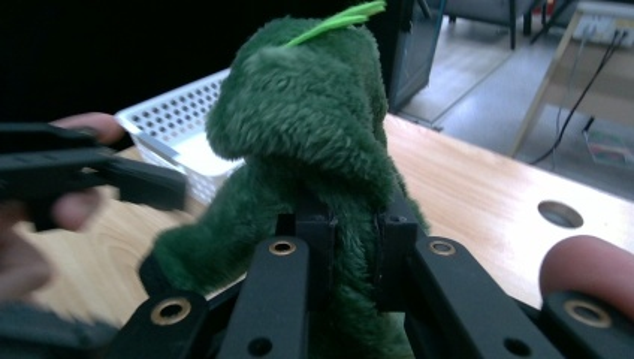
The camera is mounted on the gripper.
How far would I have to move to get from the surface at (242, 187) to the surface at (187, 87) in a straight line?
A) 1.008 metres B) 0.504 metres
B
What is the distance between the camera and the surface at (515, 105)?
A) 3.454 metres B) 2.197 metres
B
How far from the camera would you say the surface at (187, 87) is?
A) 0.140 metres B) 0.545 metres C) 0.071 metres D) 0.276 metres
B
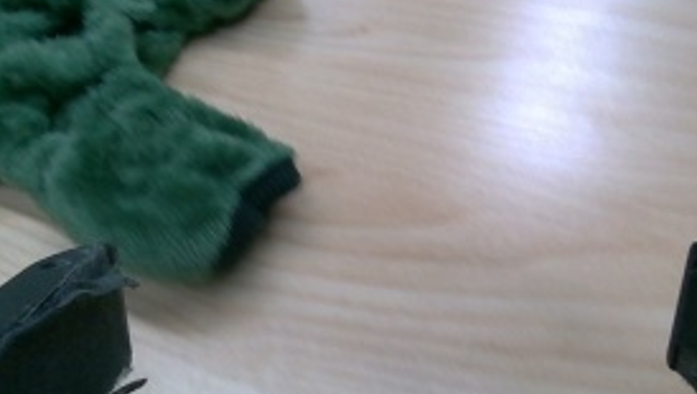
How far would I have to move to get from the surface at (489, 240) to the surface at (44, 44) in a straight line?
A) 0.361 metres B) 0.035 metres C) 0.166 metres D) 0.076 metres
C
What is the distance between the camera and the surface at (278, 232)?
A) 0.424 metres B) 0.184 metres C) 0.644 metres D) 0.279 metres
B
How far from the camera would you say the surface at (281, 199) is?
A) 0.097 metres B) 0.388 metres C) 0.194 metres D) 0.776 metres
C
